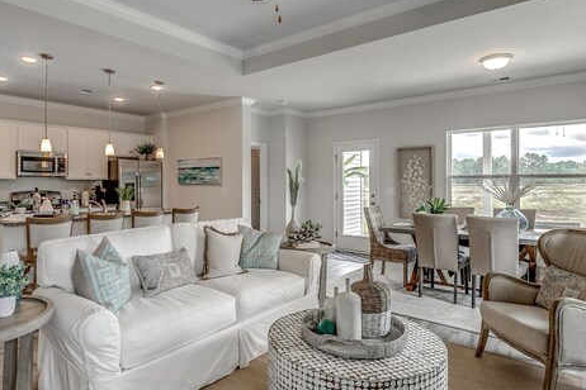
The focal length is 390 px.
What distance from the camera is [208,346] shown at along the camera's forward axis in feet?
8.06

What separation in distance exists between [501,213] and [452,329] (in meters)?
1.80

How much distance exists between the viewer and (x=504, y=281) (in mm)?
3028

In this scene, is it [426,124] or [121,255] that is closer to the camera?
[121,255]

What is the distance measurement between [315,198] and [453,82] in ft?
10.6

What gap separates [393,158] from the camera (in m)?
6.76

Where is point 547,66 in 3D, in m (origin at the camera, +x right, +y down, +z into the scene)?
(3.06, -1.57, 4.92)

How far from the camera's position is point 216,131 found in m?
6.43

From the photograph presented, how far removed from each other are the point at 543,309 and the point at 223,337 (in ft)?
7.20

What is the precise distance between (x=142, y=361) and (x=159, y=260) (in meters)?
0.83

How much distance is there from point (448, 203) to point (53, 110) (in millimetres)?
6849

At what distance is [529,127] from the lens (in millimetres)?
5661

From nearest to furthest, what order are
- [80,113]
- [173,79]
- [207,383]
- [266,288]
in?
1. [207,383]
2. [266,288]
3. [173,79]
4. [80,113]

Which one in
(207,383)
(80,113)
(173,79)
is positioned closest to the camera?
(207,383)

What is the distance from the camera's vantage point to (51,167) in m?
6.14

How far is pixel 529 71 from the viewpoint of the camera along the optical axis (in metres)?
5.14

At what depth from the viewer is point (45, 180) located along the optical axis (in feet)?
20.8

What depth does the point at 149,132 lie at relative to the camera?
25.6 ft

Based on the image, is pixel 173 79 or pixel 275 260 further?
pixel 173 79

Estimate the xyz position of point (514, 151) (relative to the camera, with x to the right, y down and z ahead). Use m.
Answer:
(3.13, -0.63, 5.78)

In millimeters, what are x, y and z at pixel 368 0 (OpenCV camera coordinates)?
(657, -1727, 3439)

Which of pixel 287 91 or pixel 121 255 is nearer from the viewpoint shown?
pixel 121 255

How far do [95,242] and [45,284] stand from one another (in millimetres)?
404
